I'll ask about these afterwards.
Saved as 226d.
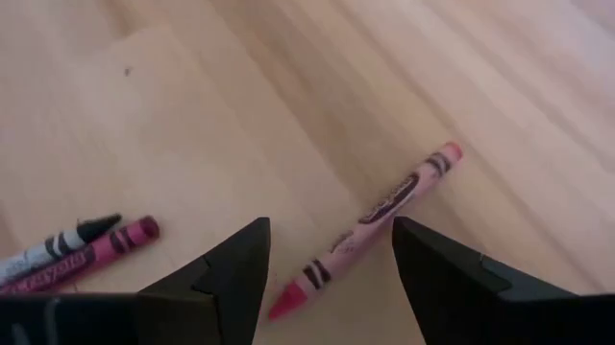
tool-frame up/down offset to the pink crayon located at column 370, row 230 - down 0.4 cm
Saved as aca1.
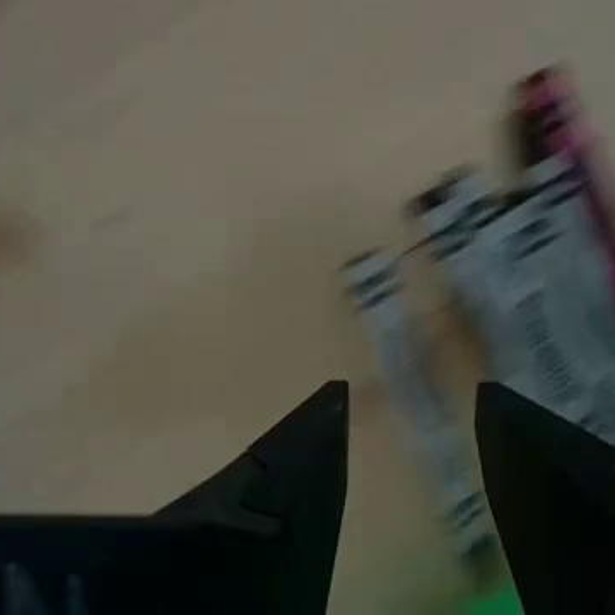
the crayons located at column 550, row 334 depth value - 13.7 cm
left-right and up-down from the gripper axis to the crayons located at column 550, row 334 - right 3.6 cm and up 0.4 cm
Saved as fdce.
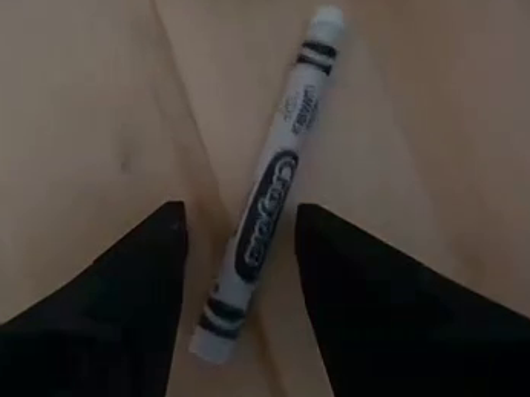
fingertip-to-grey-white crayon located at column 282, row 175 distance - 1.5 cm
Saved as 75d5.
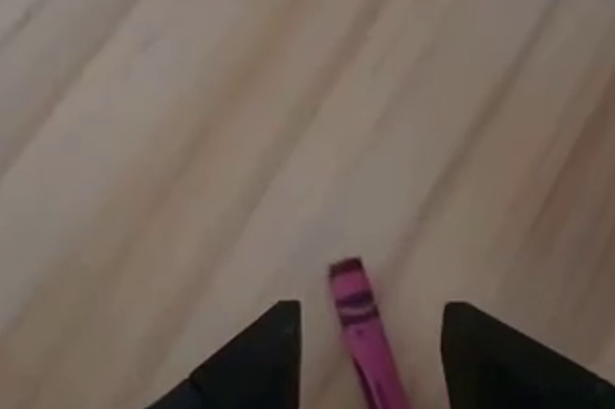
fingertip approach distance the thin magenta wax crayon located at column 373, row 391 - 1.3 cm
